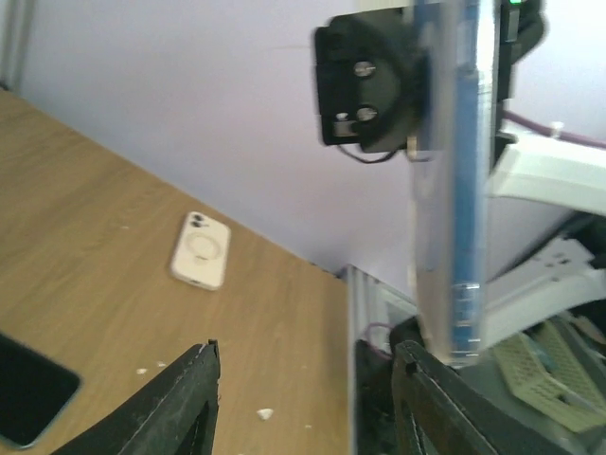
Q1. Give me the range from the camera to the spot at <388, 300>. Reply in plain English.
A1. The depth is 78 centimeters.

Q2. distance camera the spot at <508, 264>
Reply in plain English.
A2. Somewhere near 76 centimeters.

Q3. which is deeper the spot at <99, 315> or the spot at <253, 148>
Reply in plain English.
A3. Probably the spot at <253, 148>.

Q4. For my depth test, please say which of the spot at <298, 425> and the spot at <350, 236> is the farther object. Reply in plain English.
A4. I think the spot at <350, 236>.

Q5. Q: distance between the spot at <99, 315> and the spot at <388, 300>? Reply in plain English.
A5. Roughly 55 centimeters in a straight line.

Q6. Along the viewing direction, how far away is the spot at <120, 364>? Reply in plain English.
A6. That's 39 centimeters.

